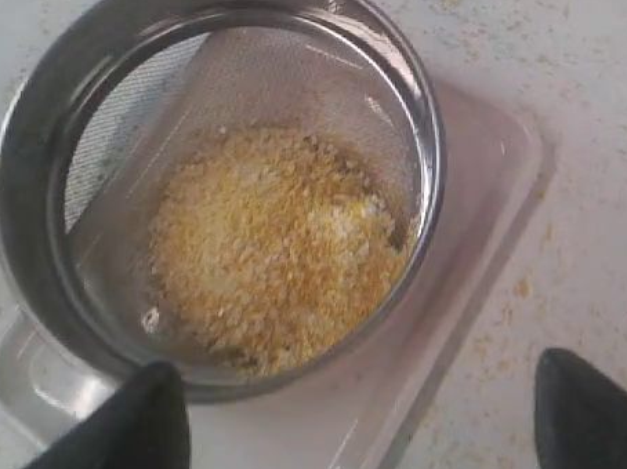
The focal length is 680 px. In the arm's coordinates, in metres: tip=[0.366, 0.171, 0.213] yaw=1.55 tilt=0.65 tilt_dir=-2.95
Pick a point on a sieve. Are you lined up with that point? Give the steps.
Sieve: at (206, 48)
Spot straight below the gripper: (405, 424)
Gap right in the picture ~ -0.105 m
Gap up in the picture ~ 0.194 m
Picture right, in the arm's axes = (cos(yaw), sin(yaw)) = (cos(1.55), sin(1.55)) = (0.021, 1.000)
Picture up, in the arm's axes = (-sin(yaw), cos(yaw)) = (-1.000, 0.021)
Move = gap right * picture right + gap up * picture up = -0.105 * (0.021, 1.000) + 0.194 * (-1.000, 0.021) = (-0.196, -0.101) m
New position = tip + move = (0.366, 0.171) + (-0.196, -0.101) = (0.170, 0.070) m
Length of the move = sqrt((-0.196)**2 + (-0.101)**2) = 0.220 m
Lined up (within 0.02 m)? 0.220 >= 0.02, so no
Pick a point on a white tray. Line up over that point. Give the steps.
White tray: at (286, 460)
Spot straight below the gripper: (405, 424)
Gap right in the picture ~ -0.054 m
Gap up in the picture ~ -0.016 m
Picture right, in the arm's axes = (cos(yaw), sin(yaw)) = (cos(1.55), sin(1.55)) = (0.021, 1.000)
Picture up, in the arm's axes = (-sin(yaw), cos(yaw)) = (-1.000, 0.021)
Move = gap right * picture right + gap up * picture up = -0.054 * (0.021, 1.000) + (-0.016) * (-1.000, 0.021) = (0.015, -0.054) m
New position = tip + move = (0.366, 0.171) + (0.015, -0.054) = (0.381, 0.117) m
Length of the move = sqrt(0.015**2 + (-0.054)**2) = 0.056 m
Lined up to begin with (within 0.02 m)? 0.056 >= 0.02, so no
